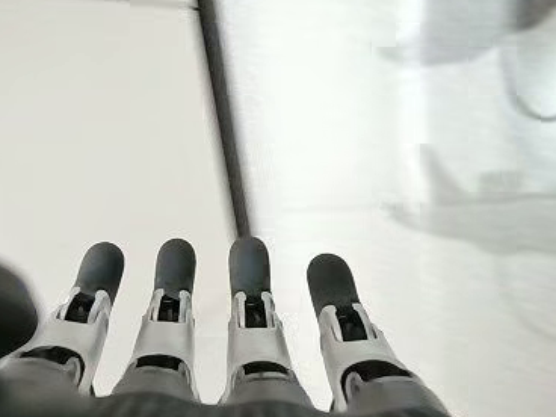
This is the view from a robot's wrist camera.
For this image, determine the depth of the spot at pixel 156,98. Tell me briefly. Looks like 49.6 cm.
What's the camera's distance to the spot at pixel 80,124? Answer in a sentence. It's 40.7 cm away.
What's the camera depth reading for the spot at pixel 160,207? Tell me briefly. 48.6 cm from the camera.
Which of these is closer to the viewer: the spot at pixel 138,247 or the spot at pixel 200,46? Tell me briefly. Should be the spot at pixel 138,247.
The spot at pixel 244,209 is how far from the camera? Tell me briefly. Somewhere near 62.1 cm.
